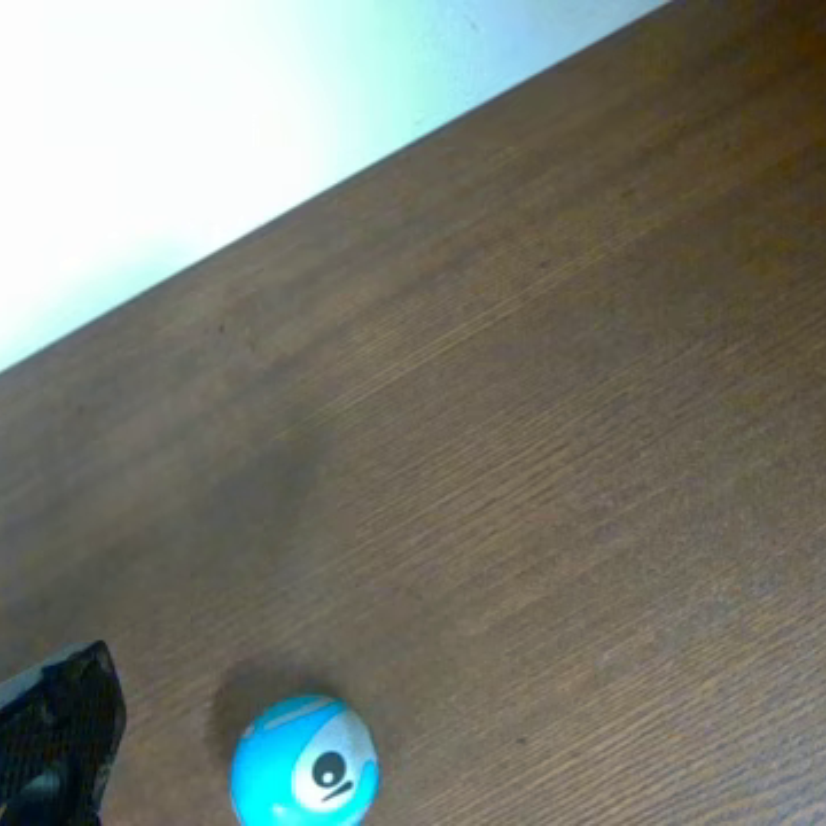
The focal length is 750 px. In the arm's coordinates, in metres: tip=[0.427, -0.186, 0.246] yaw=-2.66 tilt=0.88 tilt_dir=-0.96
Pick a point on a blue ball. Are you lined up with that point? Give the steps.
Blue ball: at (308, 772)
Going straight down, the gripper lands at: (573, 736)
Offset right in the picture ≈ -0.098 m
Offset up in the picture ≈ -0.014 m
Picture right, in the arm's axes = (cos(yaw), sin(yaw)) = (cos(-2.66), sin(-2.66)) = (-0.886, -0.463)
Picture up, in the arm's axes = (-sin(yaw), cos(yaw)) = (0.463, -0.886)
Move = offset right × picture right + offset up × picture up = -0.098 × (-0.886, -0.463) + (-0.014) × (0.463, -0.886) = (0.080, 0.058) m
Goal = tip + move = (0.427, -0.186) + (0.080, 0.058) = (0.507, -0.128) m
Length of the move = √(0.080² + 0.058²) = 0.099 m
Lined up (within 0.02 m)? 0.099 ≥ 0.02, so no
